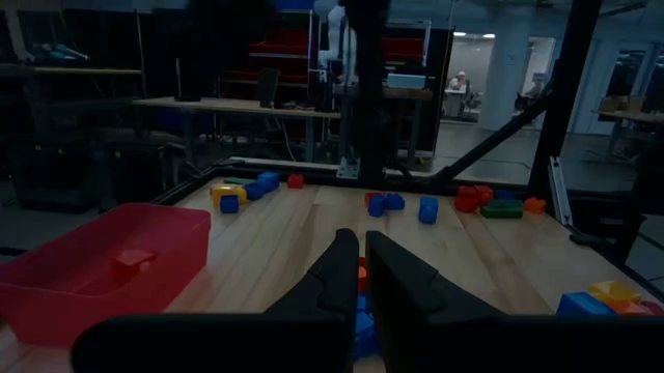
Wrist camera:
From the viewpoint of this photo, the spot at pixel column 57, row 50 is 10.4 feet away.
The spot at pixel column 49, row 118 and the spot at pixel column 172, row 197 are 10.3 feet apart.
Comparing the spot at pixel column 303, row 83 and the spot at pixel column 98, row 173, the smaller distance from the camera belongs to the spot at pixel column 98, row 173.
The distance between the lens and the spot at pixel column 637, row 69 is 13.9 feet.
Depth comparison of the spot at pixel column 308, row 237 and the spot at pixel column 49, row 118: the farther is the spot at pixel column 49, row 118.
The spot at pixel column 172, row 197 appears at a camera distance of 2.1 feet.
